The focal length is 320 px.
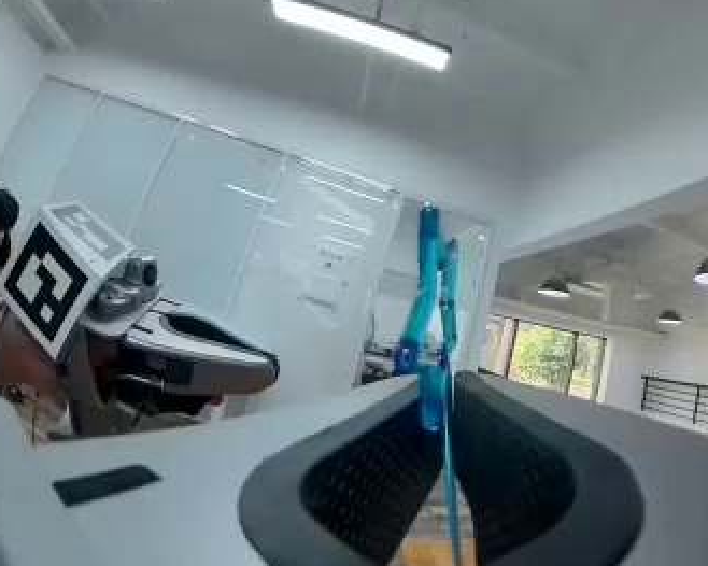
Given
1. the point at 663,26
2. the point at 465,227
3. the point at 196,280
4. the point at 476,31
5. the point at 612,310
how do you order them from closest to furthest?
the point at 663,26
the point at 476,31
the point at 196,280
the point at 465,227
the point at 612,310

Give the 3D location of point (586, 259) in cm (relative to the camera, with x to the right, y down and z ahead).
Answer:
(397.2, -28.7, 468.7)

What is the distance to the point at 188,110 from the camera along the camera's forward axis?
2739 mm

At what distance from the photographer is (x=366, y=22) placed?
58.95 inches

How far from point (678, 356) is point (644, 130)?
6407mm

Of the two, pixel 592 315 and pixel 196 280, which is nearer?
pixel 196 280

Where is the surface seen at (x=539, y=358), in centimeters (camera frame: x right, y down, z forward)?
(329.5, 151.9, 537.3)

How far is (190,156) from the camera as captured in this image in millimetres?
2714

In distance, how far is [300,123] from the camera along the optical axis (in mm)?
2723

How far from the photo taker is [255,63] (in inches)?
108.34

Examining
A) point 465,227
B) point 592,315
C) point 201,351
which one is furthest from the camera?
point 592,315

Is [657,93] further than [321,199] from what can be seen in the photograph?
No

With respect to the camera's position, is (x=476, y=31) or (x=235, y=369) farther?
(x=476, y=31)

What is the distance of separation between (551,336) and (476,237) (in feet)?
12.505

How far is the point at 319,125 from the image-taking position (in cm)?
272.6

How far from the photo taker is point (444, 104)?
2.733 m

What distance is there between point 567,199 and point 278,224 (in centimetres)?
222.8

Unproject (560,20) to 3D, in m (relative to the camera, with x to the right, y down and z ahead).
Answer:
(1.409, -1.917, 1.557)

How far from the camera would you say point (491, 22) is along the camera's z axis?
1836mm

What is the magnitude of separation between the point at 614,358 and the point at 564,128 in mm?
5555

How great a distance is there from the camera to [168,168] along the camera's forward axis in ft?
8.901

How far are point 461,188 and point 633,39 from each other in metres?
1.847

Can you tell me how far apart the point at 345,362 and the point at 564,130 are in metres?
2.581
